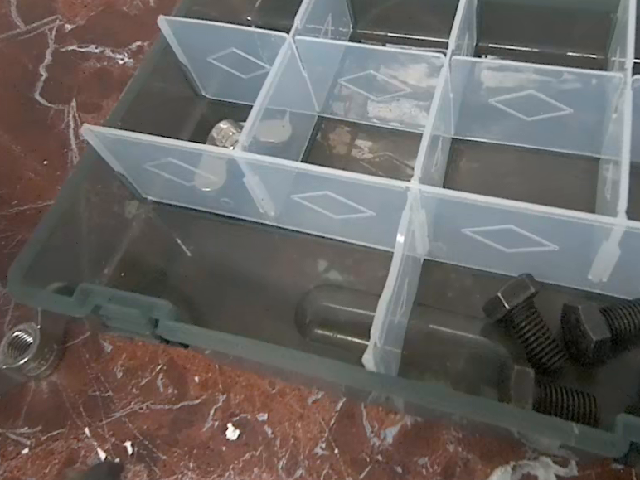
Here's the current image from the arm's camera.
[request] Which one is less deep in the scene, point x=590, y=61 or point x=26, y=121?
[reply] point x=590, y=61
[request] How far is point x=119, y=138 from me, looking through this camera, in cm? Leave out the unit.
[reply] 24.4
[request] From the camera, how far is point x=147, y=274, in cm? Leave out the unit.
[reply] 27.8
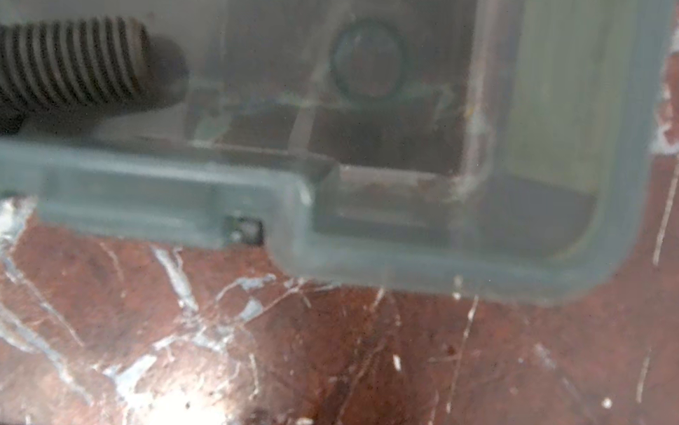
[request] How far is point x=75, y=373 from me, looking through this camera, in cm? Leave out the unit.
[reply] 10.3
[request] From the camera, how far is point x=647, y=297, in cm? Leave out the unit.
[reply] 9.8
